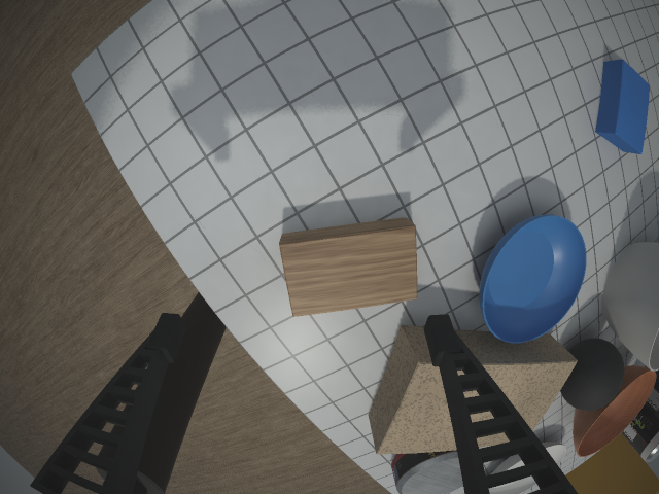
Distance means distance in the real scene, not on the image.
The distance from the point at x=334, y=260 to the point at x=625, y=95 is 9 in.
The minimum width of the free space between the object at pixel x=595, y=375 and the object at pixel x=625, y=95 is 6 in.
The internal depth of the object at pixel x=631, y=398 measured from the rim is 2 in.
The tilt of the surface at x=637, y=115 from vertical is 90°.
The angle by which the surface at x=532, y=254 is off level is 0°.
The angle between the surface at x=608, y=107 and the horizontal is 90°.
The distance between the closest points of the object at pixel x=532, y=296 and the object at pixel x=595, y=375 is 2 in.
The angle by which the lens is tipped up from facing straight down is 19°.
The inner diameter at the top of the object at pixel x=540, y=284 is 3 in.
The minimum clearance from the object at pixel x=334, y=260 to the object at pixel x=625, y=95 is 7 in.
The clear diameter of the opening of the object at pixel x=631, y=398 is 5 in.
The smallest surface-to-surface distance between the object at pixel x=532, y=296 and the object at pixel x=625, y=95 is 3 in.
